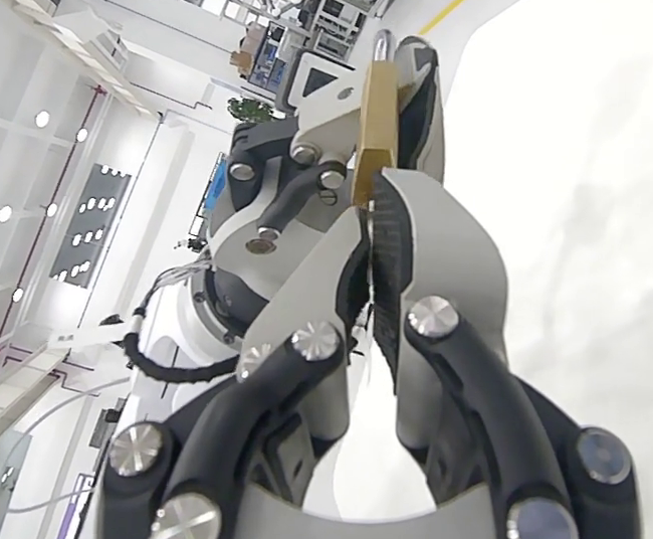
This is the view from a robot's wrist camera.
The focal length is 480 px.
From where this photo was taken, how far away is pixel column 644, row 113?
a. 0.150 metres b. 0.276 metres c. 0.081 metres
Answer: b
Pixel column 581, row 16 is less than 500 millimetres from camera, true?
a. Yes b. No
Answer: a
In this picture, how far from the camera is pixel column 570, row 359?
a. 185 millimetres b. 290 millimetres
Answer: b
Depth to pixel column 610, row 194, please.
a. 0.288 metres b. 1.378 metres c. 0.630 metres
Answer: a
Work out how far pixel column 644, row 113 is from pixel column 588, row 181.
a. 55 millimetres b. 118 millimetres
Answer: a
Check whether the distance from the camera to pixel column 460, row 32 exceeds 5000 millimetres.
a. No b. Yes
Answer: a
